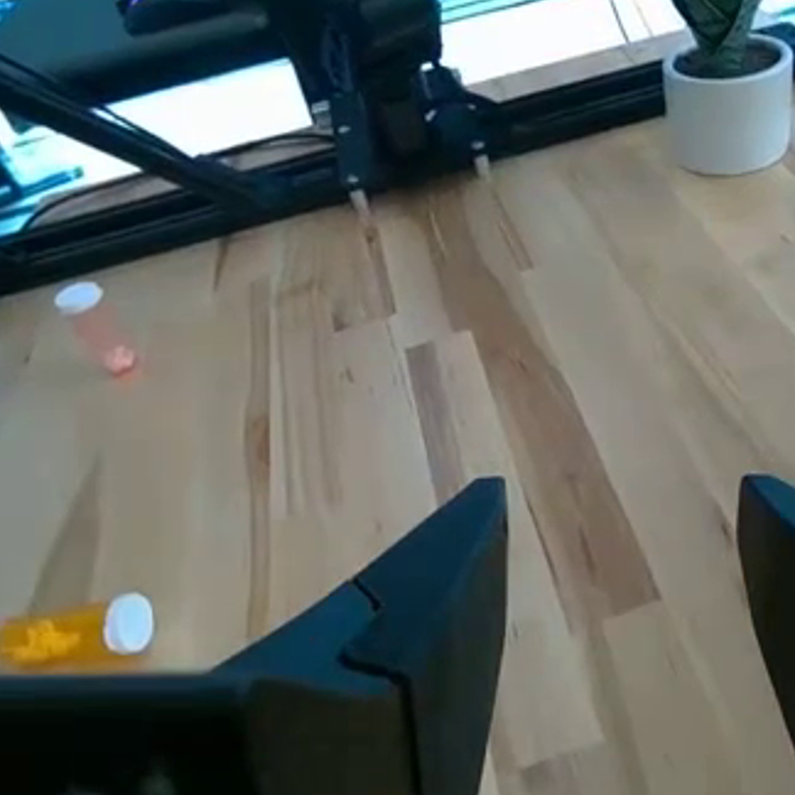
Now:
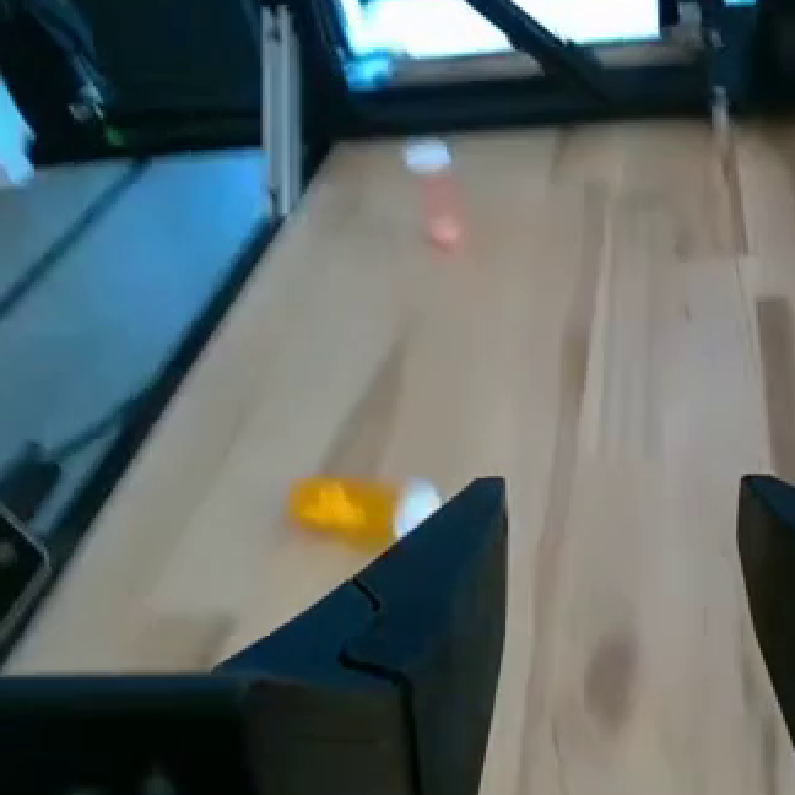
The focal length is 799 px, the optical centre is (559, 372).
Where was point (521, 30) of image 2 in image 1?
[144, 155]
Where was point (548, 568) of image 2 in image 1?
[257, 625]
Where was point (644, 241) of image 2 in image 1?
[307, 323]
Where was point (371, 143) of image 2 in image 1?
[34, 291]
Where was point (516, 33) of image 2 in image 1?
[139, 158]
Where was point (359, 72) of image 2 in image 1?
[5, 223]
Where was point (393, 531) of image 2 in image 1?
[110, 643]
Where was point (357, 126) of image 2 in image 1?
[17, 277]
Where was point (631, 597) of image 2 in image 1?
hidden
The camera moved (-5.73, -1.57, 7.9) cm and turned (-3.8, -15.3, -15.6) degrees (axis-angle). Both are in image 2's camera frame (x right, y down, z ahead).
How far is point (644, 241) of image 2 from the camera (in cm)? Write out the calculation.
Same point in image 1: (307, 323)
Lens distortion: small
Corrected for the turn = (307, 323) rotated by (3.8, 15.3, 15.6) degrees = (553, 238)
Disparity in x = 553 − 644 = -91 px
Pixels from centre = 553 − 559 = -6 px
Depth = (focal length × move right − pixels from centre × move ahead) / disparity = (799 × (-5.73) − (-6) × 7.9) / (-91) = (-4578.27 − (-47.4)) / (-91) = -4530.87 / (-91) = 49.8 cm
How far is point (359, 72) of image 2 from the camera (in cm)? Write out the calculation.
Same point in image 1: (5, 223)
Lens distortion: too large to triangulate
Depth by eye ≈ 64.7 cm
